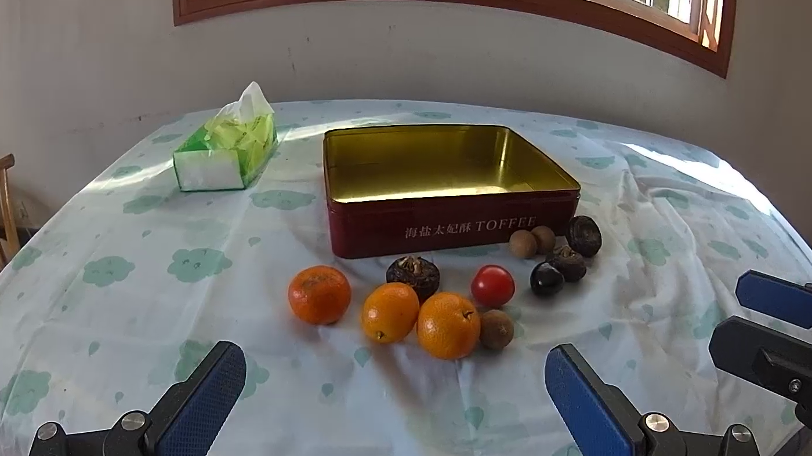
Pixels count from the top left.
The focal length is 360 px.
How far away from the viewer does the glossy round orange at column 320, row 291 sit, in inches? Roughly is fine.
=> 9 in or so.
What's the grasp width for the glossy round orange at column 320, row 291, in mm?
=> Somewhere near 42 mm.
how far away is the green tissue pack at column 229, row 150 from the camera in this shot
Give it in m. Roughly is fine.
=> Roughly 0.36 m from the viewpoint.
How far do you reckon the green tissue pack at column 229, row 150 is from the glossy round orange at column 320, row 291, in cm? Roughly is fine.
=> approx 23 cm
